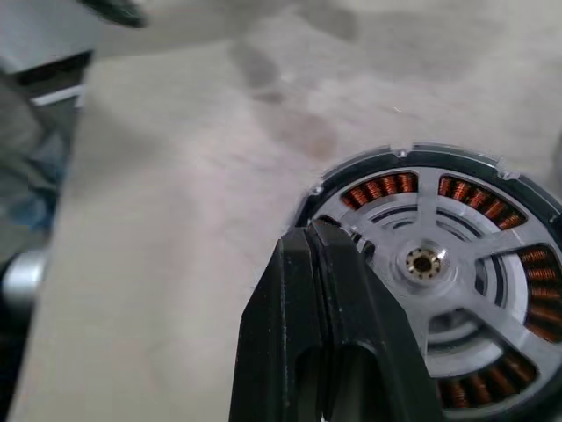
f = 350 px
pixel [501, 403] distance to camera ... 0.085 meters.
larger camera distance pixel [174, 396] or pixel [320, 39] ... Pixel [320, 39].
pixel [501, 403] to pixel [429, 151] dist ... 0.075 meters.
pixel [497, 232] camera distance ... 0.102 meters.
pixel [495, 176] camera range ... 0.107 meters.
camera range to pixel [478, 200] ... 0.111 meters.
pixel [478, 200] to pixel [174, 396] dist ... 0.118 meters.
Euclidean distance pixel [320, 39] to pixel [497, 232] ... 0.135 meters.
